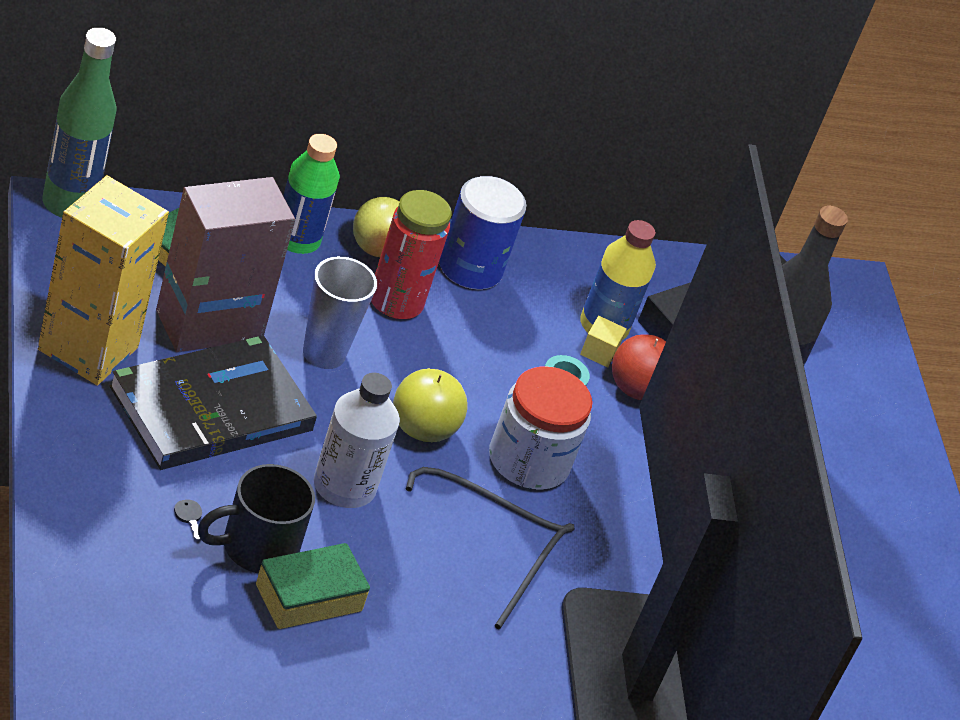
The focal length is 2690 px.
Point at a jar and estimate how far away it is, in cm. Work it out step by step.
Location: (411, 254)
Endpoints: (391, 316), (430, 192)
Size in pixels = √((430 - 391)² + (316 - 192)²) = 130 px
Physical size ≈ 14.8 cm
Depth = focal length · physical size / size in pixels = 2690 · 14.8 / 130 = 306.2 cm
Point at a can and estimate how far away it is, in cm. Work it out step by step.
Location: (482, 232)
Endpoints: (464, 286), (500, 179)
Size in pixels = √((500 - 464)² + (286 - 179)²) = 113 px
Physical size ≈ 12.4 cm
Depth = focal length · physical size / size in pixels = 2690 · 12.4 / 113 = 295.2 cm
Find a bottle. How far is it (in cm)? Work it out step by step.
Location: (622, 278)
Endpoints: (598, 270), (646, 289)
Size in pixels = √((646 - 598)² + (289 - 270)²) = 52 px
Physical size ≈ 5.5 cm
Depth = focal length · physical size / size in pixels = 2690 · 5.5 / 52 = 284.5 cm
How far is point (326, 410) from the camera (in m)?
2.803
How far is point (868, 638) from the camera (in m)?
2.766
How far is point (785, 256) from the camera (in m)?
3.163
